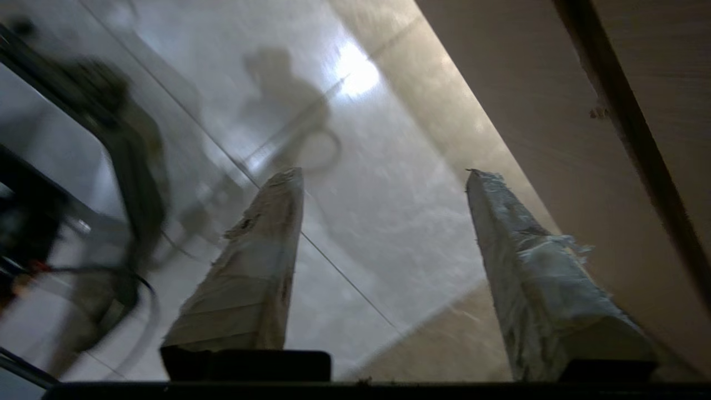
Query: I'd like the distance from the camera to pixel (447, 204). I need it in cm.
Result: 80.3 cm
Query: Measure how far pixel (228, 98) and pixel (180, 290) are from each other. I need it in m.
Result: 0.443 m
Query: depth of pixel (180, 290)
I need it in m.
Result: 0.806 m
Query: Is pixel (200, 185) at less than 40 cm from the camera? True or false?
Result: false
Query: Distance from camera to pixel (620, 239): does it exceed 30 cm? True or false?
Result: true
